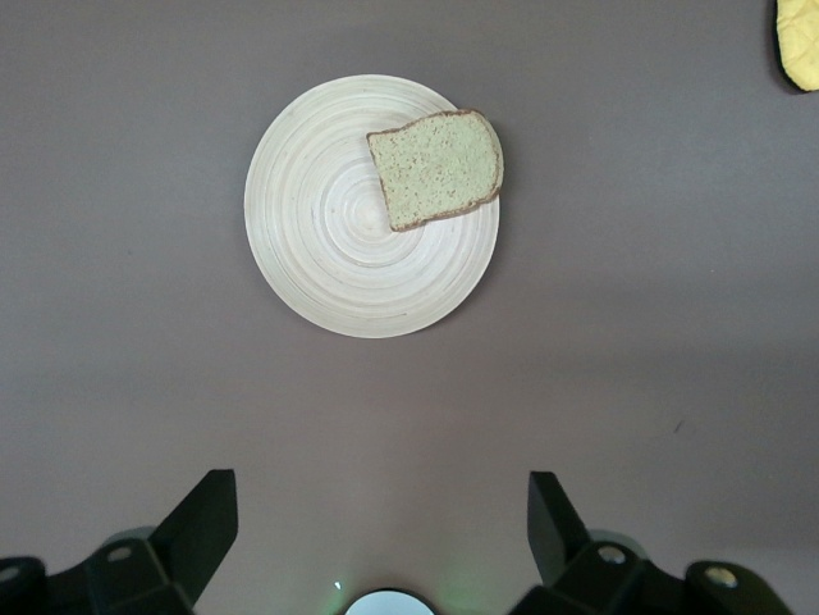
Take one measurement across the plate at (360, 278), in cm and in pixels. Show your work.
Physical size ≈ 30.5 cm
Edges: (310, 89), (422, 327)
Size in pixels = sqrt((422 - 310)^2 + (327 - 89)^2) = 263 px
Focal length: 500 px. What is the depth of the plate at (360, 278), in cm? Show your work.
Distance = focal length * physical size / size in pixels = 500 * 30.5 / 263 = 58.0 cm
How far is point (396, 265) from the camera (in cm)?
61.0
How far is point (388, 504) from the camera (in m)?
0.687
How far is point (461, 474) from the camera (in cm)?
67.1
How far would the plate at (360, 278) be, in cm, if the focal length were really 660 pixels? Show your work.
Distance = focal length * physical size / size in pixels = 660 * 30.5 / 263 = 76.5 cm
